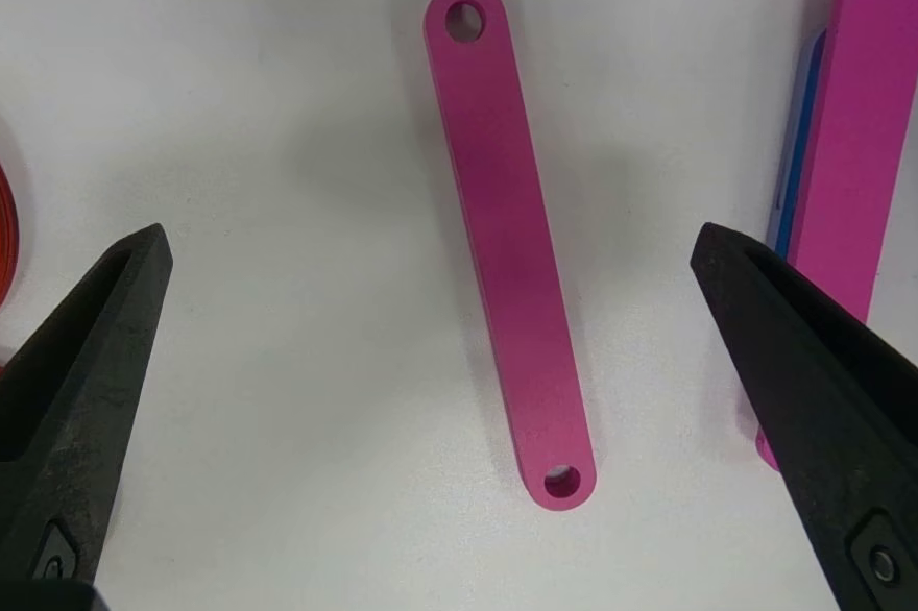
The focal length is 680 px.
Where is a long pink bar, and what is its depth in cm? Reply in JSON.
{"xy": [472, 64], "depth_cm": 14.5}
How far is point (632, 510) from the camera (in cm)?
17.7
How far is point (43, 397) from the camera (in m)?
0.084
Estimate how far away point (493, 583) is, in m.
0.181
